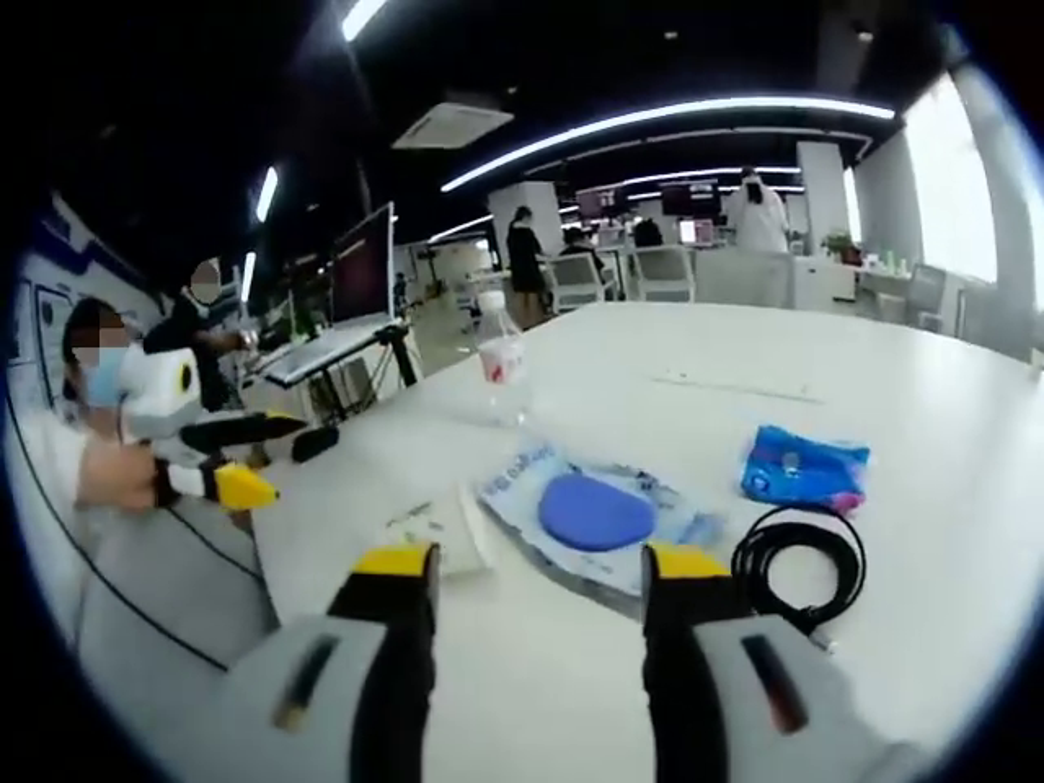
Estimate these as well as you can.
A gripper closing on the bottle @ 501,351 needs an opening of about 0.05 meters.
Comparing how far the blue disc @ 592,517 and the bottle @ 501,351 are from the camera, the nearer is the blue disc.
A string stretched from the bottle @ 501,351 to the blue disc @ 592,517 would measure 0.24 meters.
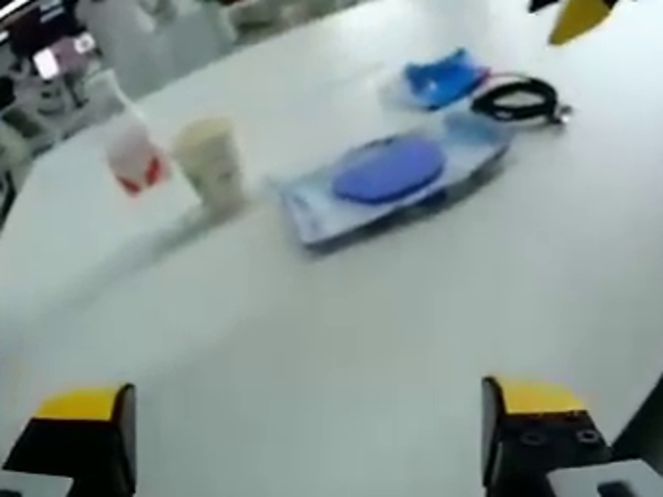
A gripper closing on the paper cup @ 203,149 needs an opening of about 0.05 meters.
A string stretched from the blue disc @ 383,171 to the paper cup @ 203,149 would measure 0.17 meters.
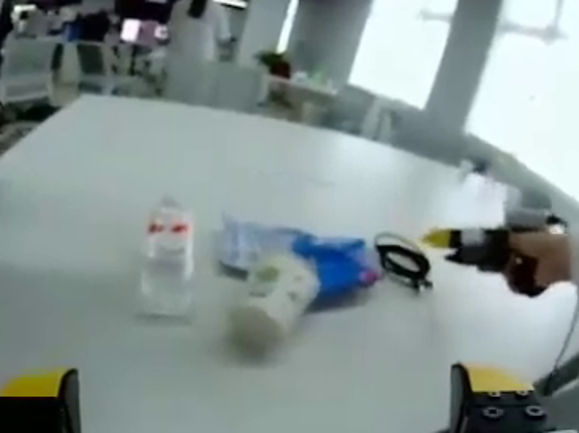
A gripper closing on the white cup @ 280,289 needs an opening of about 0.06 meters.
A string stretched from the white cup @ 280,289 to the white bottle @ 165,297 would measure 0.12 meters.
